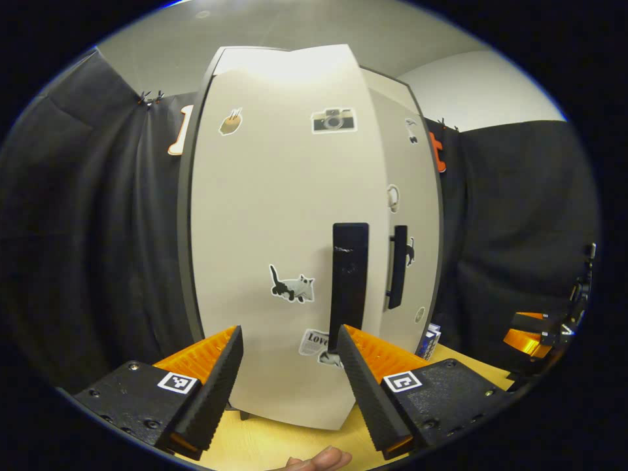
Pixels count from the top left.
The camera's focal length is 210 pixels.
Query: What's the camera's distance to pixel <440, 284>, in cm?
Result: Depth: 83 centimetres.
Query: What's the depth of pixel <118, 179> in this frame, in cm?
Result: Depth: 49 centimetres.
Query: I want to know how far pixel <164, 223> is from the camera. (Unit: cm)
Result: Its depth is about 65 centimetres.
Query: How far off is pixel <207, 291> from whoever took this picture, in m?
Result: I'd estimate 0.24 metres.
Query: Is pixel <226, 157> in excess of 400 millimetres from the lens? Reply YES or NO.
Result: NO
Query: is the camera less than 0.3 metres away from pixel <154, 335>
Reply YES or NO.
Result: NO
